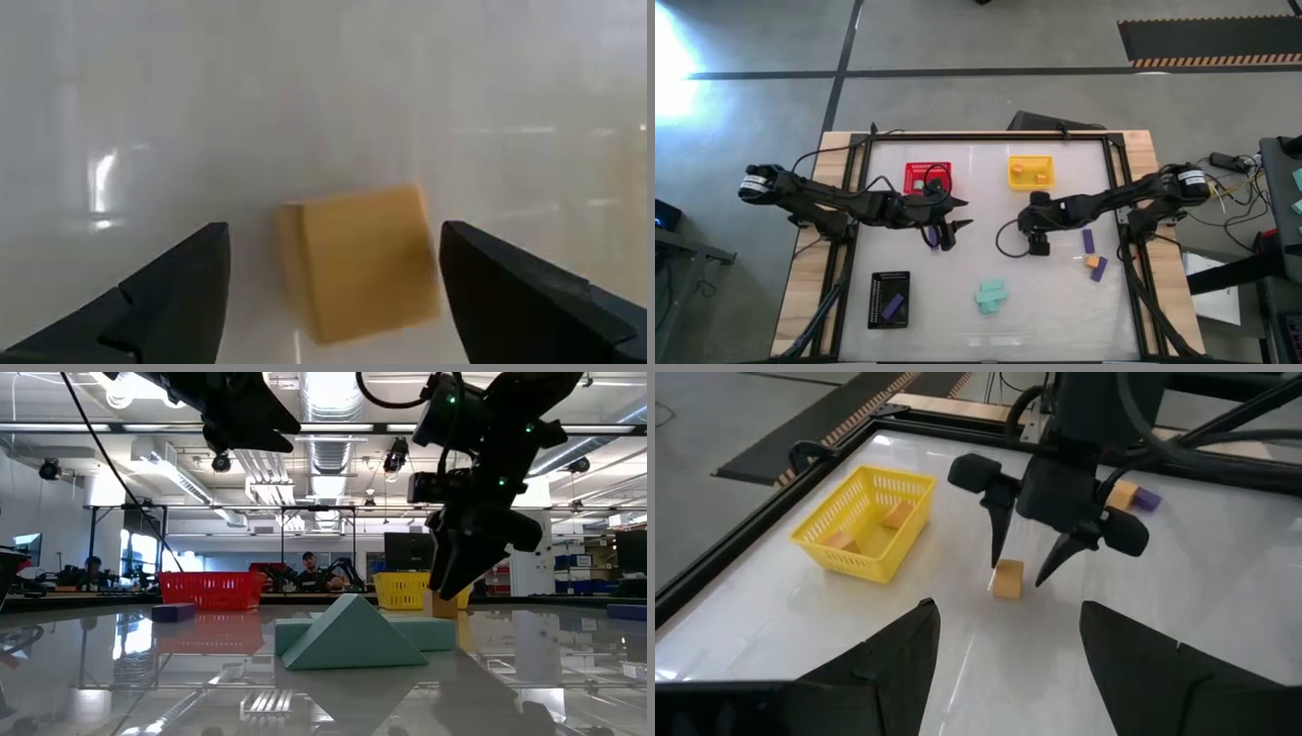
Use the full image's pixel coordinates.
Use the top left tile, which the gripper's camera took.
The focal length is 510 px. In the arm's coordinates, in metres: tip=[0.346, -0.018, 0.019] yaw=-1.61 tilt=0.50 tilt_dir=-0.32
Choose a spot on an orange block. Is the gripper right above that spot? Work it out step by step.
Orange block: pixel (361, 260)
Spot straight below the gripper: (348, 248)
Gap right in the picture ≈ -0.001 m
Gap up in the picture ≈ -0.002 m
Picture right, in the arm's axes = (cos(yaw), sin(yaw)) = (cos(-1.61), sin(-1.61)) = (-0.039, -0.999)
Picture up, in the arm's axes = (-sin(yaw), cos(yaw)) = (0.999, -0.039)
Move = gap right · picture right + gap up · picture up = -0.001 · (-0.039, -0.999) + (-0.002) · (0.999, -0.039) = (-0.002, 0.001) m
Goal = tip + move = (0.346, -0.018) + (-0.002, 0.001) = (0.344, -0.017) m
Distance to move = √((-0.002)² + 0.001²) = 0.002 m
Lined up (within 0.02 m)? 0.002 < 0.02, so yes
